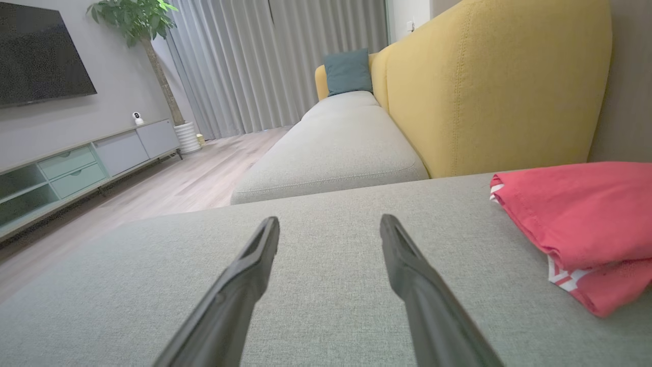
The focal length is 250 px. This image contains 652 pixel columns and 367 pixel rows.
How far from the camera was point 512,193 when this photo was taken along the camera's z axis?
25.5 cm

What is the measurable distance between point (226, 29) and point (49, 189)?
2.841 meters

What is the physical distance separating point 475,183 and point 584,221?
20.4 cm

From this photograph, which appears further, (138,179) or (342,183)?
(138,179)

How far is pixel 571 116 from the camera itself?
1.542ft

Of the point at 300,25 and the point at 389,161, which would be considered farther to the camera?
the point at 300,25

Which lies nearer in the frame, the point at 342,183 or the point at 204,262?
the point at 204,262

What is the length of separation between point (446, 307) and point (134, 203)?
2385mm

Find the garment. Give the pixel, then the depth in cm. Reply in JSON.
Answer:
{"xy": [575, 218], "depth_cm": 21.4}

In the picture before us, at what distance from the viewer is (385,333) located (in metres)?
0.202

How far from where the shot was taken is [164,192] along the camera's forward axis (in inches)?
78.36

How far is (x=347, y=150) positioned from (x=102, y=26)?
345.1 centimetres

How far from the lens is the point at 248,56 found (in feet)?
11.293

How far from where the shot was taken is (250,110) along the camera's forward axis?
3.778 m

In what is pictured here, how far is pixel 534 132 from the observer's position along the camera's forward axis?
0.490 meters

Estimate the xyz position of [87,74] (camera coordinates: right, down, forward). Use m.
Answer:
(-2.267, -1.234, 2.275)

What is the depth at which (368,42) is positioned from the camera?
323.2cm

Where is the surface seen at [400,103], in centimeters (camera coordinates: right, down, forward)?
(30.7, -41.7, 104.1)
